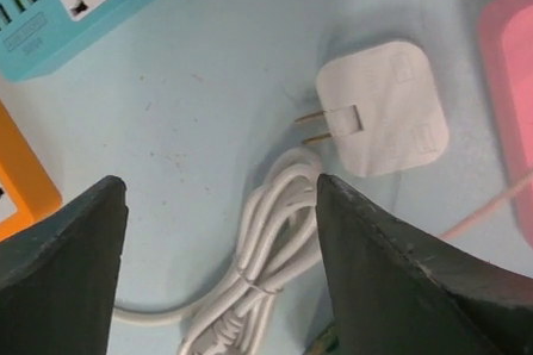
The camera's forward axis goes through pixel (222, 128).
**Question:** Using a camera-centered coordinate system with x forward, y left, z up, where is the white plug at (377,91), in centimeters?
**Answer:** (25.6, -7.8, 1.8)

